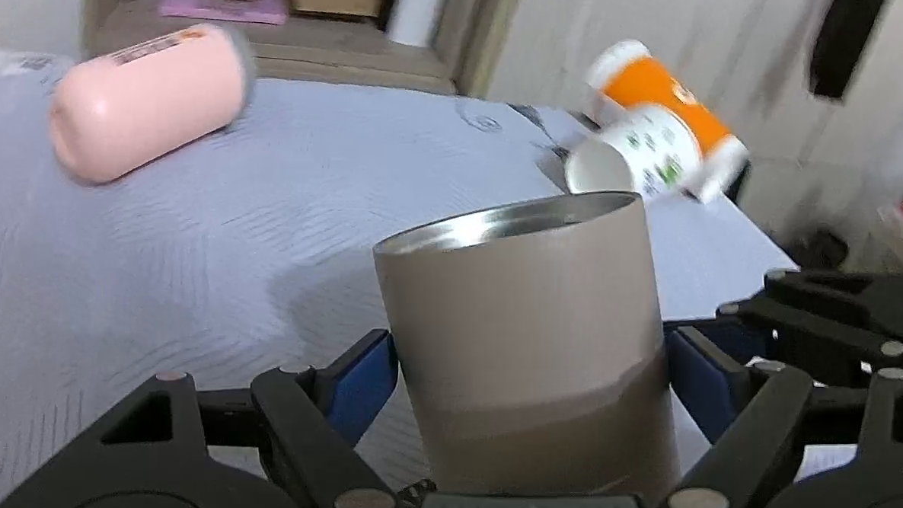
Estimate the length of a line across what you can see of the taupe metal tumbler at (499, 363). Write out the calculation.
True size ≈ 6.4 cm
Endpoints: (404, 378), (663, 339)
Size in pixels = √((663 - 404)² + (378 - 339)²) = 262 px
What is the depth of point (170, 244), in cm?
21.3
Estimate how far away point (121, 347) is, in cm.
16.3
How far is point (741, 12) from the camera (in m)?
0.76
